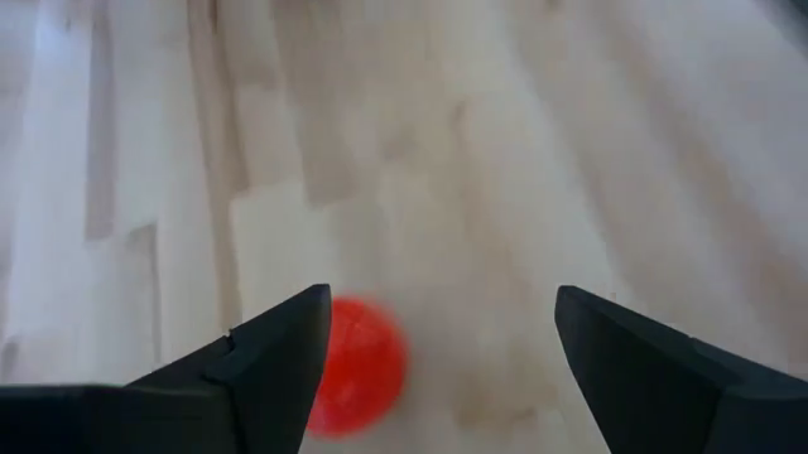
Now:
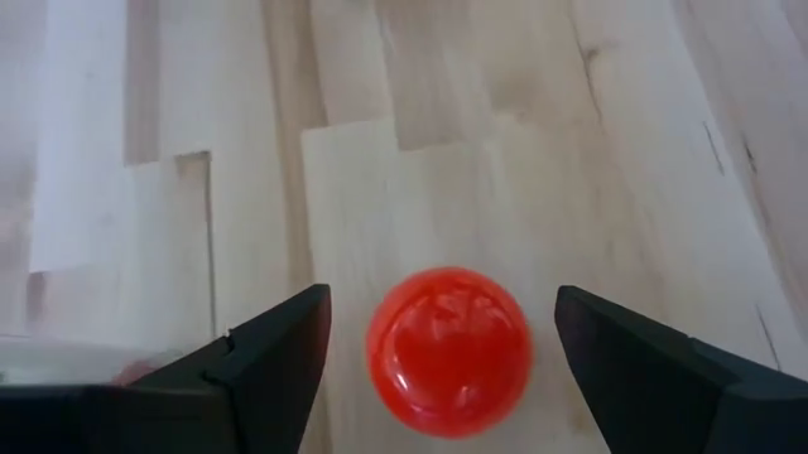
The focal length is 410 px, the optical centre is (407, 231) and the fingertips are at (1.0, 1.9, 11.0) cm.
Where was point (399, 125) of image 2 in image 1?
[308, 183]
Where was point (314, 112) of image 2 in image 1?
[240, 179]
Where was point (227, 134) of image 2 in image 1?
[170, 205]
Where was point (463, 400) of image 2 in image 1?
[344, 402]
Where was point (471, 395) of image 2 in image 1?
[349, 397]
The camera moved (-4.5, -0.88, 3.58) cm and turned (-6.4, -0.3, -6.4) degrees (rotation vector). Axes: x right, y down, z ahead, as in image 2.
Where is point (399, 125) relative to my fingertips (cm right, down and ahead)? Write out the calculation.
In image 1: (308, 183)
Lens distortion: small
Without the rotation = (308, 183) rotated by (6.4, 0.3, 6.4) degrees = (317, 125)
Disparity in x = 317 - 399 = -82 px
Pixels from centre = 317 - 407 = -90 px
Depth = (focal length * move right - pixels from centre * move ahead) / disparity = (410 * (-4.5) - (-90) * 3.58) / (-82) = (-1845 - (-322.2)) / (-82) = -1522.8 / (-82) = 18.6 cm
Right of the camera = (x - centre x) * depth / focal length = (399 - 407) * 18.6 / 410 = -0.4 cm
Down from the camera = (y - centre y) * depth / focal length = (125 - 231) * 18.6 / 410 = -4.8 cm
From the fingertips = (right, down, depth) - fingertips = (-0.4, -4.8, 18.6) - (1.0, 1.9, 11.0) = (-1.4, -6.7, 7.6) cm
Between the fingers? no
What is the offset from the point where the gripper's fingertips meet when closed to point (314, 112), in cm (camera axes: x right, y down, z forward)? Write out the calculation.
In image 1: (240, 179)
Lens distortion: small
Without the rotation = (240, 179) rotated by (6.4, 0.3, 6.4) degrees = (248, 113)
Disparity in x = 248 - 314 = -66 px
Pixels from centre = 248 - 407 = -159 px
Depth = (focal length * move right - pixels from centre * move ahead) / disparity = (410 * (-4.5) - (-159) * 3.58) / (-66) = (-1845 - (-569.22)) / (-66) = -1275.78 / (-66) = 19.3 cm
Right of the camera = (x - centre x) * depth / focal length = (314 - 407) * 19.3 / 410 = -4.4 cm
Down from the camera = (y - centre y) * depth / focal length = (112 - 231) * 19.3 / 410 = -5.6 cm
From the fingertips = (right, down, depth) - fingertips = (-4.4, -5.6, 19.3) - (1.0, 1.9, 11.0) = (-5.4, -7.5, 8.3) cm
Between the fingers? no
